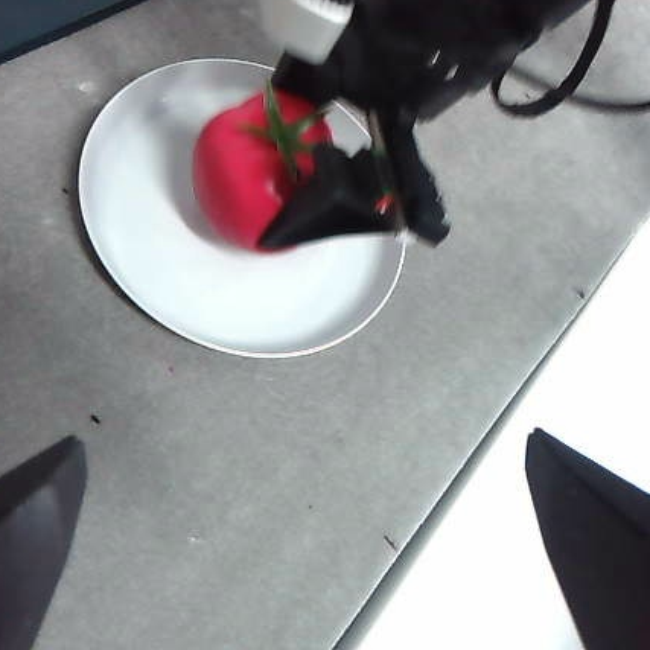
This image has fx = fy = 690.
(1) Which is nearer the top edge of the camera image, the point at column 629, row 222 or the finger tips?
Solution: the point at column 629, row 222
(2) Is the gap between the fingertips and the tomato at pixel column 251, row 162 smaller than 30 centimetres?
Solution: yes
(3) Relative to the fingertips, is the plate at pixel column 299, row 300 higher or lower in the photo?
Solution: higher
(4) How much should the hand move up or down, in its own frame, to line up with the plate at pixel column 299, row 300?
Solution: 7.2 centimetres down
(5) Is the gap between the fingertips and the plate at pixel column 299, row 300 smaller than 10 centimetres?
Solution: no
